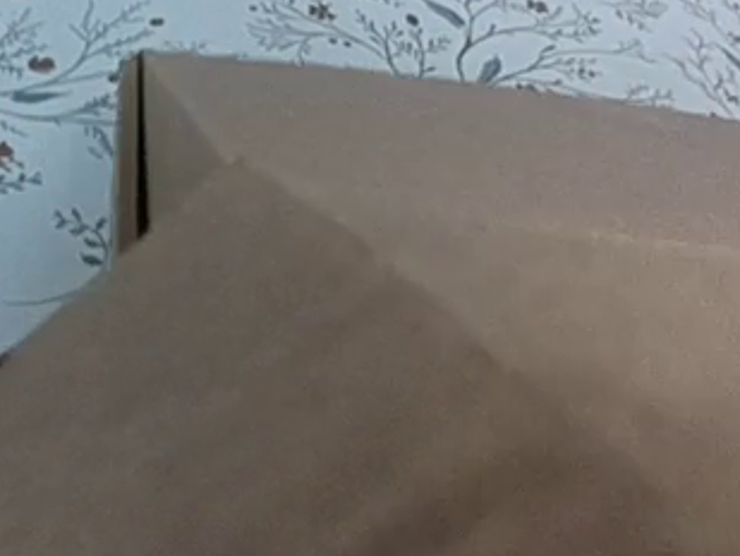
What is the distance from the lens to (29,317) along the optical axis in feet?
0.75

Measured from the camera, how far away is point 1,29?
0.30m

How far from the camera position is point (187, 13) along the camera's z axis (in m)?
0.34

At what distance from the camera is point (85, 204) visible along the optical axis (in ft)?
0.85

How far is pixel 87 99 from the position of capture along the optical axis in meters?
0.29

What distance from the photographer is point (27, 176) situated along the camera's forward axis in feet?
0.85

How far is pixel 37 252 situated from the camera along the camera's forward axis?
24.2 centimetres

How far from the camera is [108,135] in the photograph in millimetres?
283

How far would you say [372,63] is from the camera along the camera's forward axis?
1.168ft
